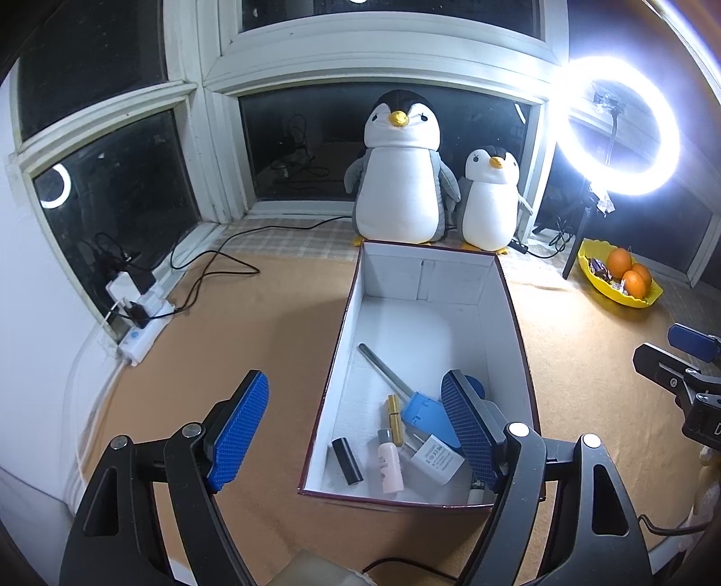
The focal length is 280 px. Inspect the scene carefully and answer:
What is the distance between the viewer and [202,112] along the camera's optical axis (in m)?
0.434

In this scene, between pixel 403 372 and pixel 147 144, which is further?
pixel 147 144

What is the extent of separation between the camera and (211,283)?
1.542 feet

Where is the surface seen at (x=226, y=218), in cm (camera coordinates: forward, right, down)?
(62.6, -32.7, -20.6)

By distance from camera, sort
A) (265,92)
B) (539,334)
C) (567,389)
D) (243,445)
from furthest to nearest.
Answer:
(265,92) > (539,334) > (567,389) > (243,445)

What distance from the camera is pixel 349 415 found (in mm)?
296

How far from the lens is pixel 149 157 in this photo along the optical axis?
0.389 metres

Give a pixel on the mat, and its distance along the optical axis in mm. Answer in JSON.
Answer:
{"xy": [253, 343], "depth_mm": 373}

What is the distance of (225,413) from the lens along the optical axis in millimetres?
80

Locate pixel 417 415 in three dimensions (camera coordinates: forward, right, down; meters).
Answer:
(0.278, 0.066, 0.126)

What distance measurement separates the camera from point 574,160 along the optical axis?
34.8cm

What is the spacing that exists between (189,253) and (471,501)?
65.7 cm

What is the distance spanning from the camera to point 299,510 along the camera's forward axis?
21.7cm

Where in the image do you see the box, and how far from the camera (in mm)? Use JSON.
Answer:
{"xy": [492, 323], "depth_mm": 333}

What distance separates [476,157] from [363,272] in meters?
0.300

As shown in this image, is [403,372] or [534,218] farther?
[534,218]

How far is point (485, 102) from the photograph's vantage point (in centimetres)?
40.4

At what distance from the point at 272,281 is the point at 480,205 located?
0.402 metres

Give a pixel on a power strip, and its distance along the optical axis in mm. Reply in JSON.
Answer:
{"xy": [142, 340], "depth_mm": 345}

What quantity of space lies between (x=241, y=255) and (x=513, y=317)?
1.628 feet
